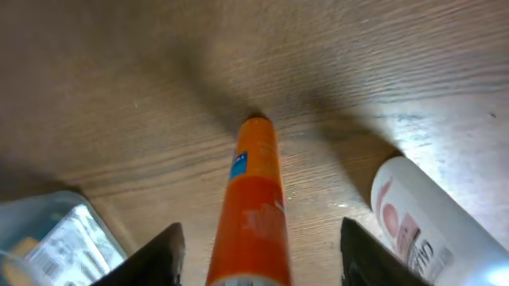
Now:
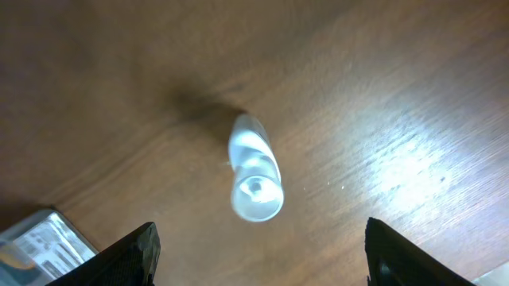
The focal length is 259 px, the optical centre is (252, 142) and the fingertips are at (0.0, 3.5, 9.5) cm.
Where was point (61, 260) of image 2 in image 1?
[86, 278]
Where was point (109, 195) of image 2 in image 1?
[163, 196]
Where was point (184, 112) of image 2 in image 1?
[318, 126]
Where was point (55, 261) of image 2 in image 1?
[78, 281]
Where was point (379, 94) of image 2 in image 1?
out of view
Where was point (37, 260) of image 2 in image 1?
[56, 282]
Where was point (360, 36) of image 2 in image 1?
out of view
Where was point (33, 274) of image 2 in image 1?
out of view
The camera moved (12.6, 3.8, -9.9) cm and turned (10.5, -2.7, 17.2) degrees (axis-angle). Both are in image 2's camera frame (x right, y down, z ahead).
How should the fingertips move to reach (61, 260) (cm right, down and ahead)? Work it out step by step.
In image 1: (86, 278)
Lens distortion: small
Without the rotation = (86, 278) rotated by (-10.5, 2.7, -17.2) degrees = (140, 389)
Shift in y = 389 - 260 = 129 px
Pixels from centre = 389 - 142 = 247 px
Depth = (focal length * move down - pixels from centre * move ahead) / shift = (259 * 3.8 - 247 * (-9.9)) / 129 = (984.2 - (-2445.3)) / 129 = 3429.5 / 129 = 26.6 cm
Right of the camera: about -19.8 cm
Down from the camera: about 12.4 cm
From the fingertips = (right, down, depth) - fingertips = (-19.8, 12.4, 26.6) - (0.0, 3.5, 9.5) = (-19.8, 8.9, 17.1) cm
If I closed now, would that point be between the fingertips? no
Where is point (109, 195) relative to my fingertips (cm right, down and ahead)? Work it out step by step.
In image 1: (163, 196)
Lens distortion: small
Without the rotation = (163, 196) rotated by (-10.5, 2.7, -17.2) degrees = (199, 270)
Shift in x = 199 - 109 = 90 px
Pixels from centre = 199 - 252 = -53 px
Depth = (focal length * move right - pixels from centre * move ahead) / shift = (259 * 12.6 - (-53) * (-9.9)) / 90 = (3263.4 - 524.7) / 90 = 2738.7 / 90 = 30.4 cm
Right of the camera = (x - centre x) * depth / focal length = (109 - 252) * 30.4 / 259 = -16.8 cm
Down from the camera = (y - centre y) * depth / focal length = (195 - 142) * 30.4 / 259 = 6.2 cm
From the fingertips = (right, down, depth) - fingertips = (-16.8, 6.2, 30.4) - (0.0, 3.5, 9.5) = (-16.8, 2.7, 20.9) cm
If I closed now, would that point be between the fingertips? no
